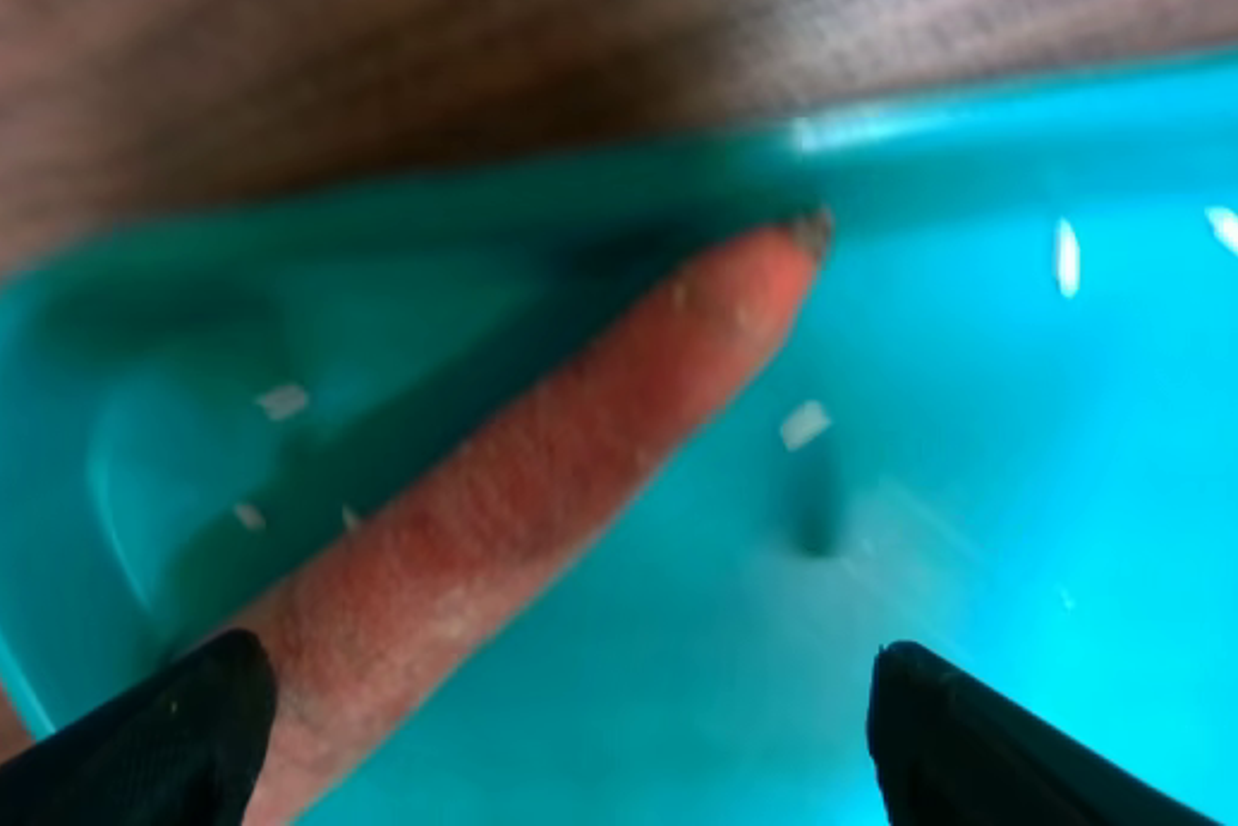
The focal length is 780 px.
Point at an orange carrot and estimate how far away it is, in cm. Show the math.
Position in the image: (377, 618)
Edge pixels: (277, 710), (816, 216)
Span in pixels = sqrt((816 - 277)**2 + (710 - 216)**2) = 731 px
Actual span ~ 8.7 cm
Depth = focal length * actual span / span in pixels = 780 * 8.7 / 731 = 9.3 cm
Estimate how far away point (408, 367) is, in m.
0.10
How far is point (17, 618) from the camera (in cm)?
10.9
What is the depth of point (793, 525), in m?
0.11
